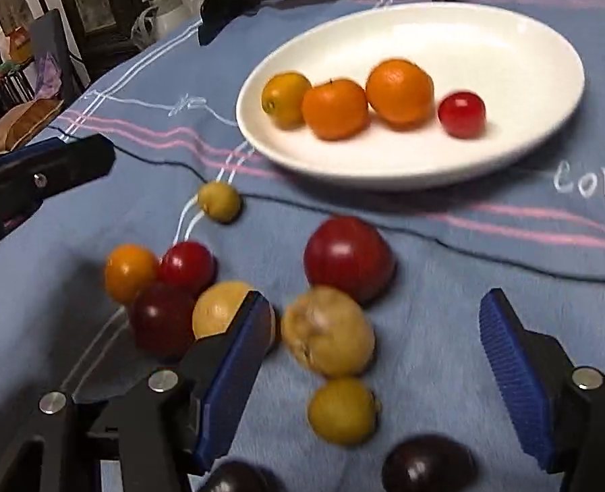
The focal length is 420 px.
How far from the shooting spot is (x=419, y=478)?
0.396 feet

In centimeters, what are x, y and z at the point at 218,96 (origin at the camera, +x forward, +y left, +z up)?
(38.5, 8.7, 14.4)

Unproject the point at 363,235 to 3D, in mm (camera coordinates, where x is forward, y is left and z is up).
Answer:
(180, -26, 4)

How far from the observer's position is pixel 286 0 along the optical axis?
537mm

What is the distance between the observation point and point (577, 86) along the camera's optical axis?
200 mm

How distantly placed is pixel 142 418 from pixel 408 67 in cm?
24.0

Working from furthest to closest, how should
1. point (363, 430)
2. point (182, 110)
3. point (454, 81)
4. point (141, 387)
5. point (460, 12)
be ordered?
1. point (182, 110)
2. point (460, 12)
3. point (454, 81)
4. point (363, 430)
5. point (141, 387)

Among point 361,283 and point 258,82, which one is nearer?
point 361,283

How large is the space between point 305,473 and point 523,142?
0.607 ft

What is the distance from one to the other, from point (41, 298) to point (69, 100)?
1.872 m

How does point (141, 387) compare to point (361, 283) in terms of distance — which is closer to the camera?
point (141, 387)

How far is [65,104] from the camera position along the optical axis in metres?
1.684

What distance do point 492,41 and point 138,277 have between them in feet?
1.051

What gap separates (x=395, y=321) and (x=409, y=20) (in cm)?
29.6

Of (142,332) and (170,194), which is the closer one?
(142,332)

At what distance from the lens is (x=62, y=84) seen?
1.666 m

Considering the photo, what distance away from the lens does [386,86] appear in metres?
0.238

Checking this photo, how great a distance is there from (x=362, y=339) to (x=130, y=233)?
20.4cm

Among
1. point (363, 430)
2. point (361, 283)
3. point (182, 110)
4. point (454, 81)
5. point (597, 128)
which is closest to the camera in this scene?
point (363, 430)

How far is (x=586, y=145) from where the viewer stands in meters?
0.204

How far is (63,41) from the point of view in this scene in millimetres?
1591

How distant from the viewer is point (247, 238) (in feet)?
0.824

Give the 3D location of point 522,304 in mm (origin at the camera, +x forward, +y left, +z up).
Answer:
(164, -95, -28)
